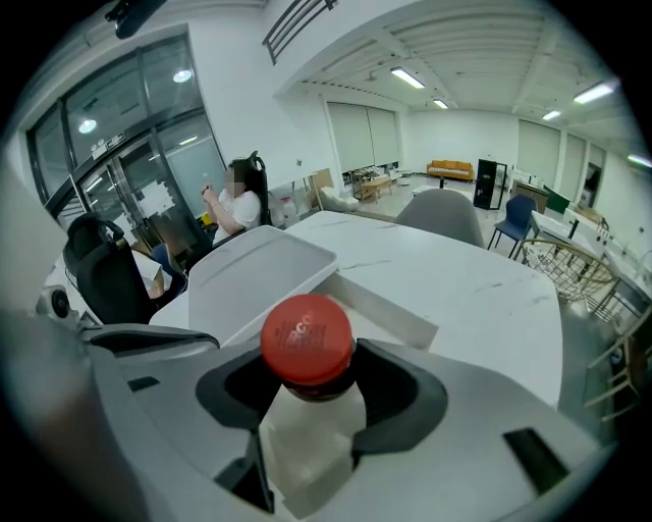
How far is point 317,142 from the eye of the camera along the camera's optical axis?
2.627 metres

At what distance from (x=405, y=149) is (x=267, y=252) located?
6.516 m

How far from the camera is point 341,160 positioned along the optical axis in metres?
3.241

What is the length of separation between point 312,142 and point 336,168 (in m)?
0.806

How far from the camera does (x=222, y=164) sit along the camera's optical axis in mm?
2068

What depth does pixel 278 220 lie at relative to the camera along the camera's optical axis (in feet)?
7.883

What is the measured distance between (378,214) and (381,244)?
2.656m

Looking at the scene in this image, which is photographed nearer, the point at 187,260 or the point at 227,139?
the point at 187,260

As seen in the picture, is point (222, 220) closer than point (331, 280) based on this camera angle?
No

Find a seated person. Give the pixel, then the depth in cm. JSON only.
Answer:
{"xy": [236, 209], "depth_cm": 88.1}

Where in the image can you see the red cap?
[307, 340]

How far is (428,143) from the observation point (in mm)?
3813

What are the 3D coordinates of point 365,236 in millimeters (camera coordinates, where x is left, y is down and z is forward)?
(-100, -67, 358)

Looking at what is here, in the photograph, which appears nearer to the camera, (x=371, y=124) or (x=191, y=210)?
(x=191, y=210)

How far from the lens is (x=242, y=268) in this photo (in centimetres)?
21.5

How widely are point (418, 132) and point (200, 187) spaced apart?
20.852ft

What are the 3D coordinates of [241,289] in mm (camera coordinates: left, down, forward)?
(104, 32, 181)

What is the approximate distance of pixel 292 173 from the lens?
2515 millimetres

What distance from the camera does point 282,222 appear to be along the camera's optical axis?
2439 mm
